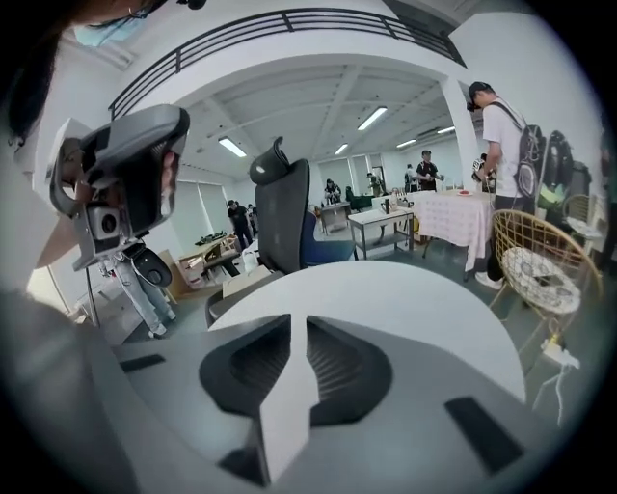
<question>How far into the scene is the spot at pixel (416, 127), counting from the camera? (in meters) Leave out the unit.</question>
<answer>3.253</answer>
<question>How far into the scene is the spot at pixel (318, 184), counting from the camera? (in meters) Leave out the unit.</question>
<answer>4.839</answer>
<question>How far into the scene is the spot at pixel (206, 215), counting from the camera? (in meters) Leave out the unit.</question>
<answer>3.924</answer>
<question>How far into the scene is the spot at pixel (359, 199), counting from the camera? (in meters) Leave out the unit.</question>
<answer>4.612</answer>
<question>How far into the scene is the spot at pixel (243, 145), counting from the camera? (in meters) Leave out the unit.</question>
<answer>2.930</answer>
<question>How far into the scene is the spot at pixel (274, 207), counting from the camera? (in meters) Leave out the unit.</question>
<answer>0.697</answer>
